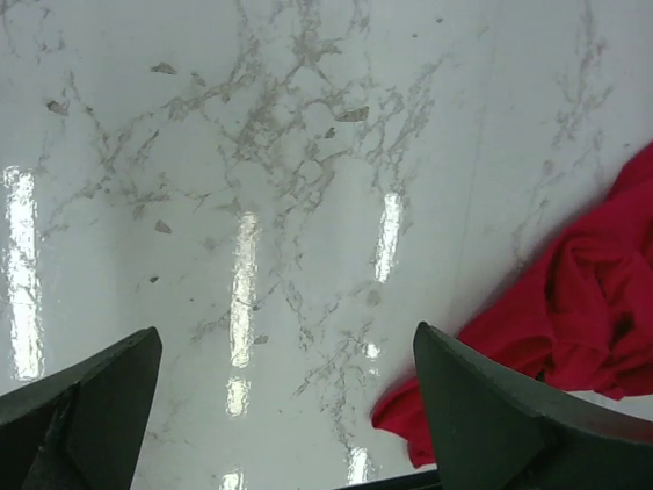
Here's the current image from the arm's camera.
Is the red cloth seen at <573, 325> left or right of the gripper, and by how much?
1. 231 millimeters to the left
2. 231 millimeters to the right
2. 231 millimeters to the right
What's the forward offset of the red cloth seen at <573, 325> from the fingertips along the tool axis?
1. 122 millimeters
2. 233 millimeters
1. 122 millimeters
